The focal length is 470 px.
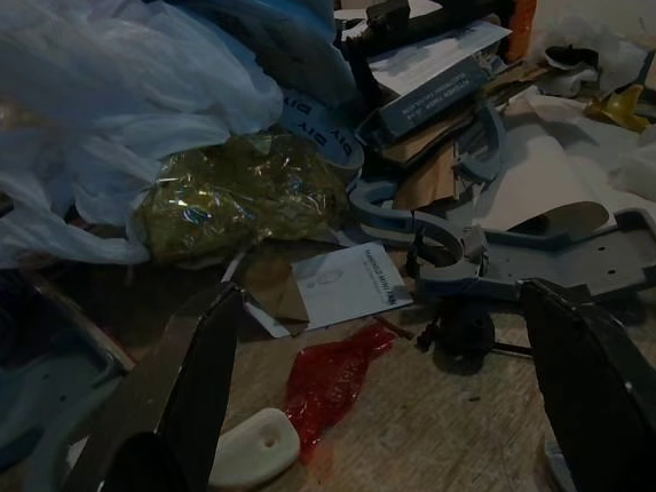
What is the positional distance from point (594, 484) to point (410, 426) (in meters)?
0.11

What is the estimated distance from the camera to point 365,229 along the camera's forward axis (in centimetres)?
27.2

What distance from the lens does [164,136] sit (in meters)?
0.22

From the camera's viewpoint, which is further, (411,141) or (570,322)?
(411,141)

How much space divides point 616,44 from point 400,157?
0.557 ft

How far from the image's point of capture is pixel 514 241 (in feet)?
0.80

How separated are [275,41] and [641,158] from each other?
0.23 meters

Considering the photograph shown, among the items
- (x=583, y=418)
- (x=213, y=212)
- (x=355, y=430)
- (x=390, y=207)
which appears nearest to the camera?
(x=583, y=418)

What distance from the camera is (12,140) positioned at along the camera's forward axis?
0.22m

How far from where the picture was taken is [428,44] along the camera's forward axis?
36.1 cm

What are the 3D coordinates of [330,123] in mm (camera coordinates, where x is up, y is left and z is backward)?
(88, -2, -332)

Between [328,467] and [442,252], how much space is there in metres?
0.12

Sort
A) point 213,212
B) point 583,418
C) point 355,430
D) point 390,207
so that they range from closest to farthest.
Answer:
point 583,418 < point 355,430 < point 213,212 < point 390,207

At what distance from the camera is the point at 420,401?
0.617 ft

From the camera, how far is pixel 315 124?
330 millimetres

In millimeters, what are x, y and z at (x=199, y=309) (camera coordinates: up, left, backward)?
(-12, 24, -90)

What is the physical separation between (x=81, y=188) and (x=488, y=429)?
204mm

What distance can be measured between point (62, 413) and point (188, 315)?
0.15 m

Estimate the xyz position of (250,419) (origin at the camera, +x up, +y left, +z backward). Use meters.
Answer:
(-0.065, 0.029, -0.177)

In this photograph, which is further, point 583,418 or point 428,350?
point 428,350

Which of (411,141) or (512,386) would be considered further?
(411,141)

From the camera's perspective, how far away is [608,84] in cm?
33.6

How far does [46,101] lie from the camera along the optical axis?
0.21m
